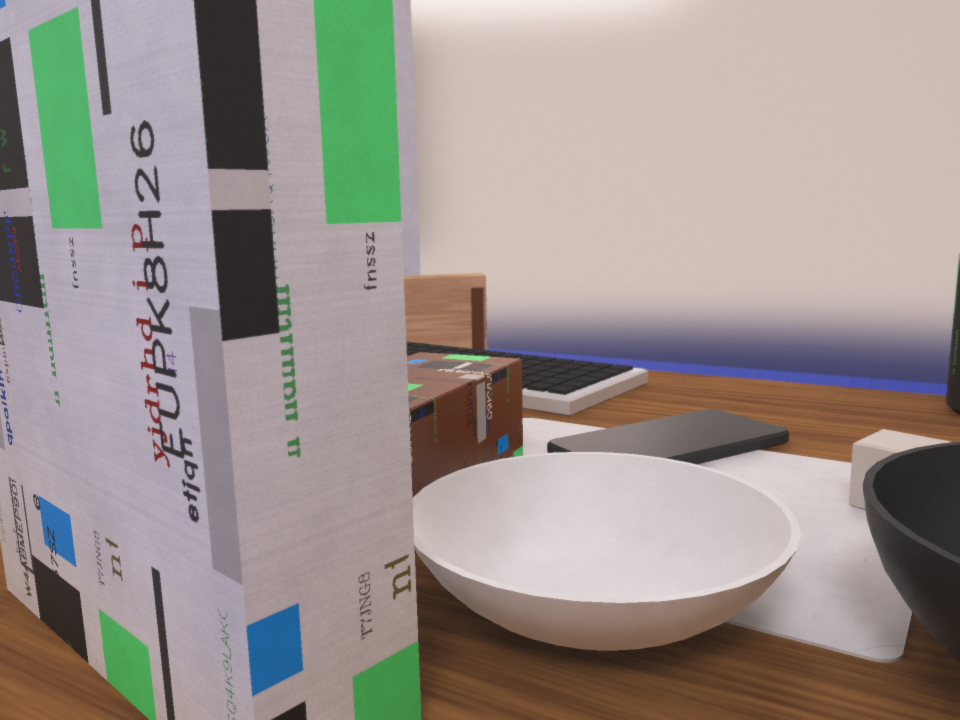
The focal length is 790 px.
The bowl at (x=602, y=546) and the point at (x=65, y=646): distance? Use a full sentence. From the bowl at (x=602, y=546) to the point at (x=65, y=646) it is 0.211m.
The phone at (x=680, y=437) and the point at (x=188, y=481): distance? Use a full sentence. From the phone at (x=680, y=437) to the point at (x=188, y=481) it is 0.353m.
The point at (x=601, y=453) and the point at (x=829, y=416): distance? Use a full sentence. From the point at (x=601, y=453) to the point at (x=829, y=416) it is 0.279m.
